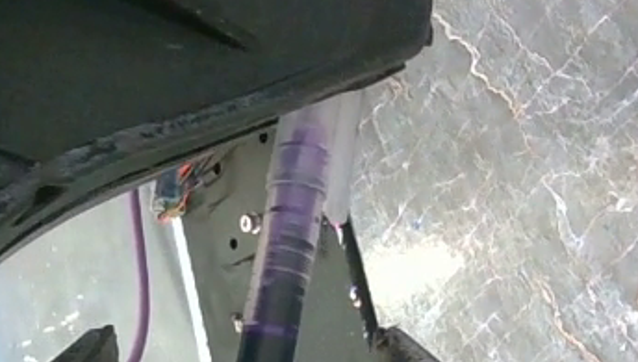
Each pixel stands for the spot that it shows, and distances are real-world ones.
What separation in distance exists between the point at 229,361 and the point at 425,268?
0.138 m

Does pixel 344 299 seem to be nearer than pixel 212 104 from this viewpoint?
No

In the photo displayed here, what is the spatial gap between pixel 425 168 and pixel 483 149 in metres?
0.027

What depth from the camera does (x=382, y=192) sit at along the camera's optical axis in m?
0.339

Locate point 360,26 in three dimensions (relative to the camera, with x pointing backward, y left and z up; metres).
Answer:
(-0.142, -0.007, 0.026)

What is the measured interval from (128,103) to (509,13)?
20.8 cm

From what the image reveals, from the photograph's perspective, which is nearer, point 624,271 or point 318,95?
point 318,95

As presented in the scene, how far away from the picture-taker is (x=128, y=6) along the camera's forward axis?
0.122m

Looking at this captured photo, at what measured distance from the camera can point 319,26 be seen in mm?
138

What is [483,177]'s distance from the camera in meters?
0.303

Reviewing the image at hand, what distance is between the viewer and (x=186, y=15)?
12.4 cm

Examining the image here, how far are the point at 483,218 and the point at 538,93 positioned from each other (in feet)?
0.160

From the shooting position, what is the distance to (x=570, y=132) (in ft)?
0.912

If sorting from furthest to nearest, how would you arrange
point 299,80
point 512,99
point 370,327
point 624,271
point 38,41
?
point 370,327 → point 512,99 → point 624,271 → point 299,80 → point 38,41

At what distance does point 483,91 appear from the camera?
0.304 m

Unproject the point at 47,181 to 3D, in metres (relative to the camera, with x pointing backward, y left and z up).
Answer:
(-0.104, 0.036, 0.000)

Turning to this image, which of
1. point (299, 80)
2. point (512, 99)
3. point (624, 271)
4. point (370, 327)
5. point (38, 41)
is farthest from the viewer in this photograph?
point (370, 327)

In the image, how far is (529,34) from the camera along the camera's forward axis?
0.290 metres

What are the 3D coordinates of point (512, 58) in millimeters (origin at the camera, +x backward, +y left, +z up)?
(-295, -68, 43)

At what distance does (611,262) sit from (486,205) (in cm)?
5.1

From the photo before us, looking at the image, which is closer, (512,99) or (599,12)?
(599,12)

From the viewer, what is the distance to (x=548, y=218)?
28.3cm

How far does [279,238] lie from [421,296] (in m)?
0.196
